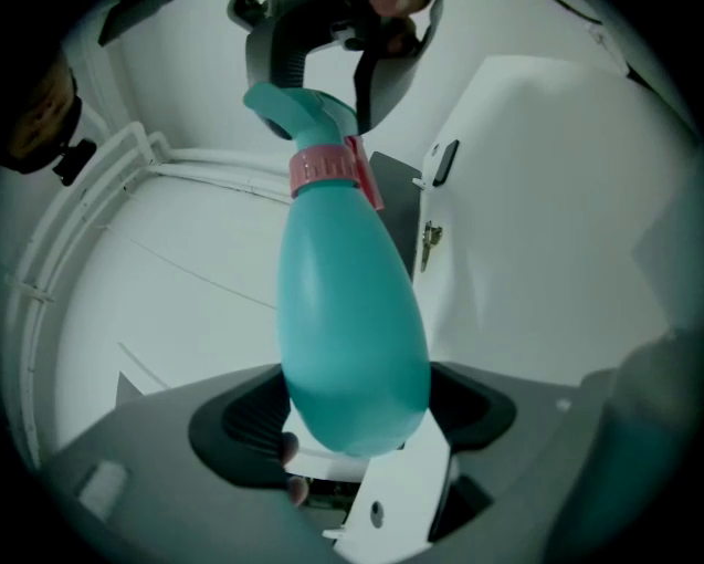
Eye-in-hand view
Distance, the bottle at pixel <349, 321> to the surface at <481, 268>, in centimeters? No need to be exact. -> 28 centimeters
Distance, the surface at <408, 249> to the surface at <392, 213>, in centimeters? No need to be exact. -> 13 centimeters
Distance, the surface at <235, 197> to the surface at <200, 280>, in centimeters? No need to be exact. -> 48 centimeters
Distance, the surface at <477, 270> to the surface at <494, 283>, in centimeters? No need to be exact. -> 5 centimeters
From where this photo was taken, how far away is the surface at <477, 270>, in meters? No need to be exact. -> 0.24 meters
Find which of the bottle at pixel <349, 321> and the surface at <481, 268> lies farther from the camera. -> the surface at <481, 268>
